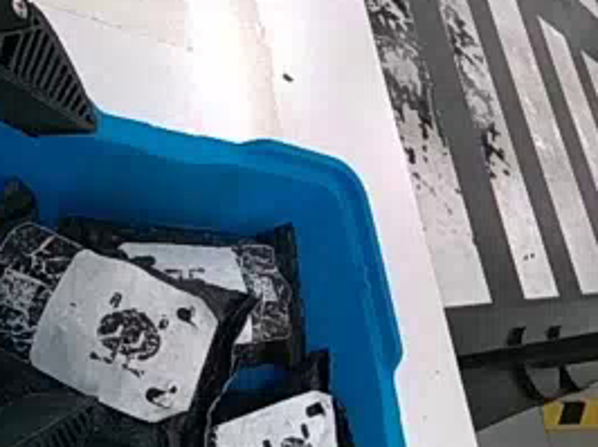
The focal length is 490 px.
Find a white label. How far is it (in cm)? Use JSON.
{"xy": [124, 329], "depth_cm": 19.1}
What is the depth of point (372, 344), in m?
0.27
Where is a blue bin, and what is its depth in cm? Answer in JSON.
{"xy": [131, 174], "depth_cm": 22.6}
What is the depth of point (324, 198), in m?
0.28
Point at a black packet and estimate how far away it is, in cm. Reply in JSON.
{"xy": [246, 263], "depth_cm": 27.0}
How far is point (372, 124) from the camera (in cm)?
45.1
